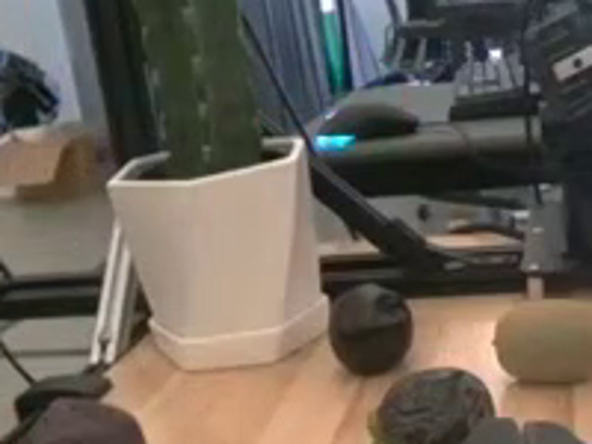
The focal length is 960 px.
1. What's the camera-distance offset of pixel x=439, y=226 beyond pixel x=54, y=330, in cm? Digits only.
13.6
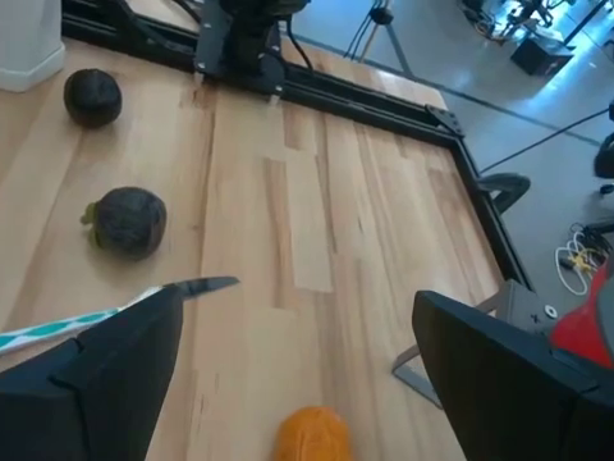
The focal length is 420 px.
2. What's the camera-distance offset of pixel x=381, y=429 beyond pixel x=525, y=355, in cm? Digits only.
28.4
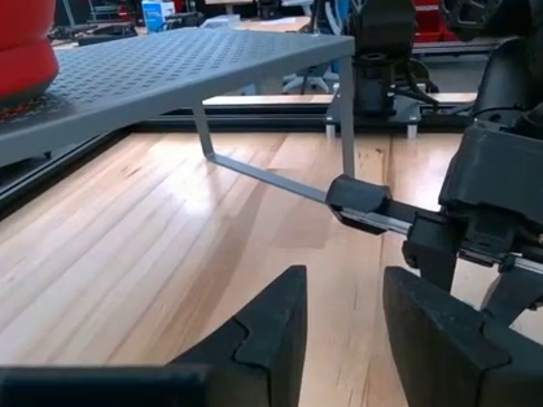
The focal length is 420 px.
3. What's the camera-distance offset of pixel x=148, y=4 beyond pixel x=351, y=293, in cm? Digits only.
181.4
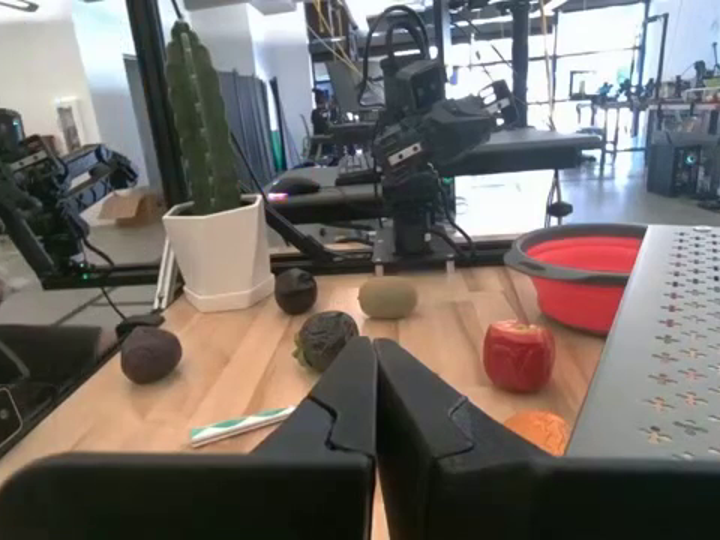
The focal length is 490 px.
4. What's the camera-distance offset of pixel x=263, y=300 beyond pixel x=33, y=435, in cm? Digits only.
27.3
